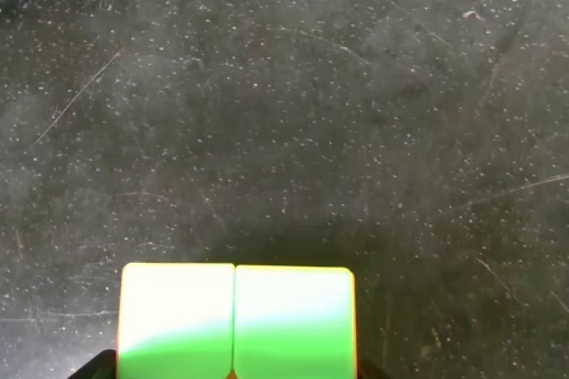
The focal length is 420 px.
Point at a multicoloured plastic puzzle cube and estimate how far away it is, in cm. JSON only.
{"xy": [237, 324], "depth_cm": 8.5}
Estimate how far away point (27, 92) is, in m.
0.161
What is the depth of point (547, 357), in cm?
12.4
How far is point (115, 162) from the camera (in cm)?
15.2
